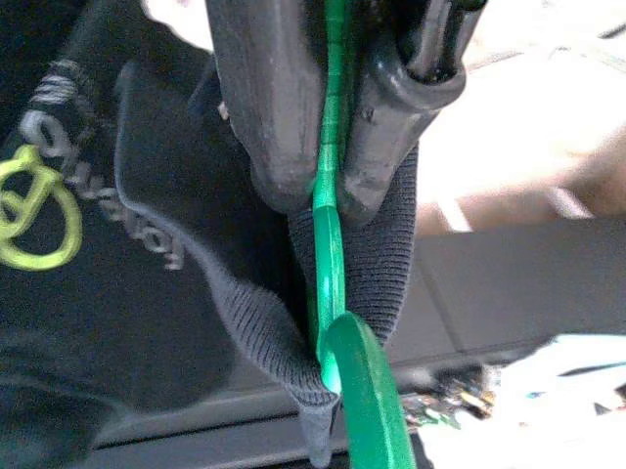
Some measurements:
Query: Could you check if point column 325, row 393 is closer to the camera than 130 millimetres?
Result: Yes
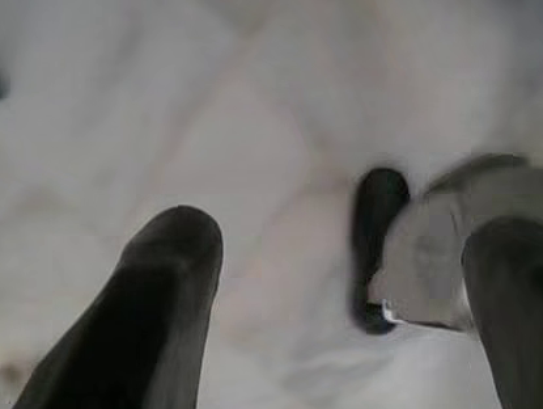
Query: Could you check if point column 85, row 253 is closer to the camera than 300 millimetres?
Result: No
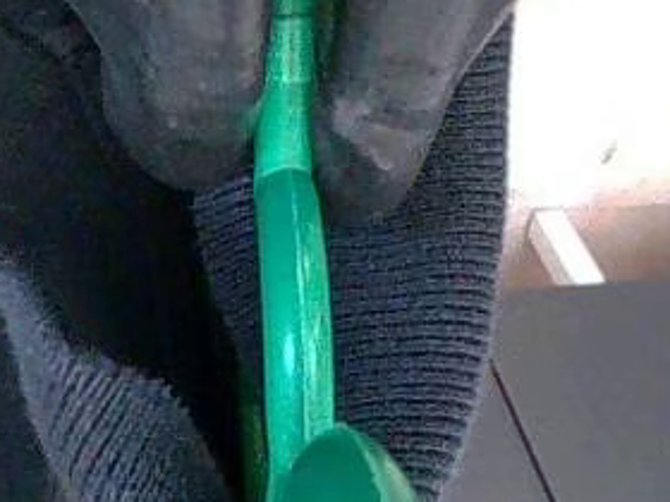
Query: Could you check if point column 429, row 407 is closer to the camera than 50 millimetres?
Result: No
